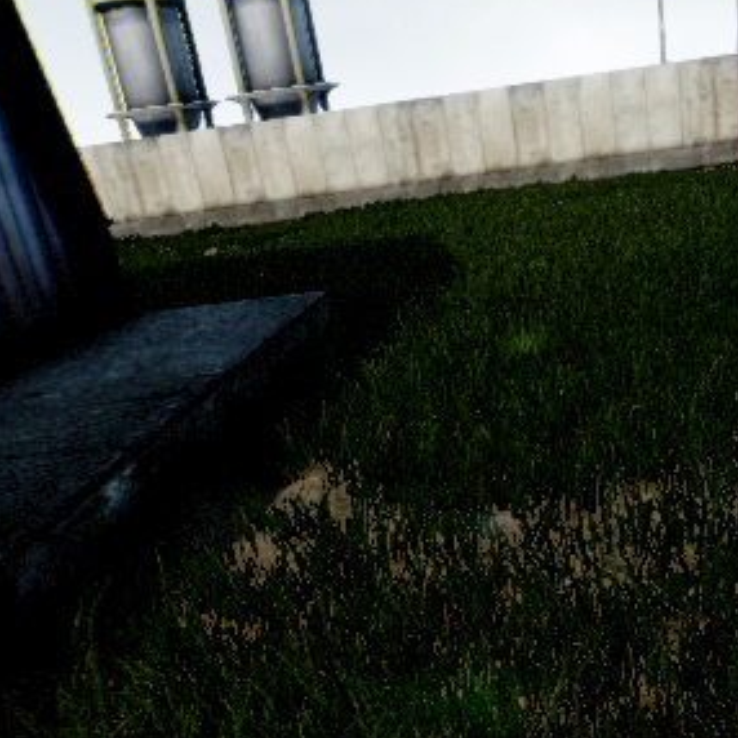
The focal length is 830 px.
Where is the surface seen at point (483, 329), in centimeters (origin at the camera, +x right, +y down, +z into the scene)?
(156, -51, 1084)

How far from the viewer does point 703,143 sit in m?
29.1

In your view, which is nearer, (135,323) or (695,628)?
(695,628)

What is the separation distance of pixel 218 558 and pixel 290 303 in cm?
745

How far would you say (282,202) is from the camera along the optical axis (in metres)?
33.3

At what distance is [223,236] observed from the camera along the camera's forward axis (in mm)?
28029

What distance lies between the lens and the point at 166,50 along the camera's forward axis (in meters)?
38.8

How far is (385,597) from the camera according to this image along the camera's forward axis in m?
5.02

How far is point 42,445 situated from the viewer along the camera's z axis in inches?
320

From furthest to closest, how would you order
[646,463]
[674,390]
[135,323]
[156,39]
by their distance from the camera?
[156,39] > [135,323] > [674,390] > [646,463]

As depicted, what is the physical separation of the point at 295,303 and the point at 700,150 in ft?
72.5

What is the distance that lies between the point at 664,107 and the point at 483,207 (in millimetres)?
9240

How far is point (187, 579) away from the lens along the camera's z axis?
19.1ft

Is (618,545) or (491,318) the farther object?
(491,318)

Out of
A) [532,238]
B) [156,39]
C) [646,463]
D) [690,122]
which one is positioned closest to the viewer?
[646,463]

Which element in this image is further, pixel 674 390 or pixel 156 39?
pixel 156 39

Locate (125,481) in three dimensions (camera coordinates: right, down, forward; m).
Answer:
(-1.99, 0.97, 7.38)

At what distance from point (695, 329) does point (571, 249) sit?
627cm

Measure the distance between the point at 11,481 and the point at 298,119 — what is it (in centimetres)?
2695

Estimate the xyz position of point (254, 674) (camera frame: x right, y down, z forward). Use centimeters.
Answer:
(-59, 165, 450)

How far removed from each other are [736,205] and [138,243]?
74.7ft

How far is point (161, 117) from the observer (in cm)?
3996

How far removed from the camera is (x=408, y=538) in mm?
5974
